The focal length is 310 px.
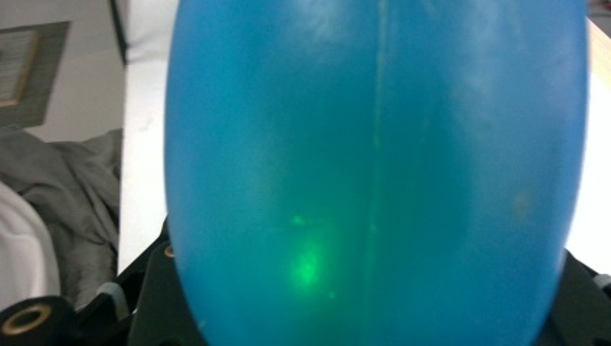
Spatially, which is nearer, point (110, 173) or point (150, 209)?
point (150, 209)

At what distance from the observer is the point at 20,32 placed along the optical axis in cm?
136.5

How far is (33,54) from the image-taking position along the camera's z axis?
1301 mm

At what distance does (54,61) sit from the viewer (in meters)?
1.283

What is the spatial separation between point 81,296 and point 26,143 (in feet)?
0.550

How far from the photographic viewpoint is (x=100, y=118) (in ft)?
3.733

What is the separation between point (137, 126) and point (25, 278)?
0.161m

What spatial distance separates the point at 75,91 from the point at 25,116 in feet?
0.609

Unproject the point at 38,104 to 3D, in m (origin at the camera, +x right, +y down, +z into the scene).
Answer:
(-1.002, -0.261, 1.168)

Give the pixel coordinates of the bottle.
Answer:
[375, 165]

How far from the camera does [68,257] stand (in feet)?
1.002

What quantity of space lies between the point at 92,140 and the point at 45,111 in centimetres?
106.5

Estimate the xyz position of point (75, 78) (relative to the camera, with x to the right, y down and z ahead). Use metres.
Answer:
(-0.912, -0.380, 1.237)

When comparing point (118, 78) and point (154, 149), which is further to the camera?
point (118, 78)

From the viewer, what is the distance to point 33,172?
0.302 metres

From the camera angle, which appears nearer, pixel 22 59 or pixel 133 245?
pixel 133 245

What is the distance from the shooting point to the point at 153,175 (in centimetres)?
28.9

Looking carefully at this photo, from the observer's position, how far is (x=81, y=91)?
120.3cm
